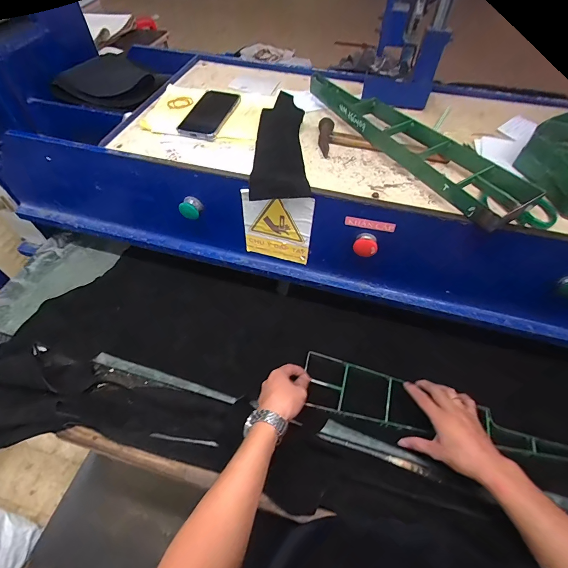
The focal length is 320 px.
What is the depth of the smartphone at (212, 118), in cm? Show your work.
Edge pixels: (178, 132), (240, 96)
True span across the line of sight: about 14.3 cm
Span in pixels = sqrt((240 - 178)^2 + (132 - 96)^2) = 72 px
Depth = focal length * true span / span in pixels = 320 * 14.3 / 72 = 63.6 cm
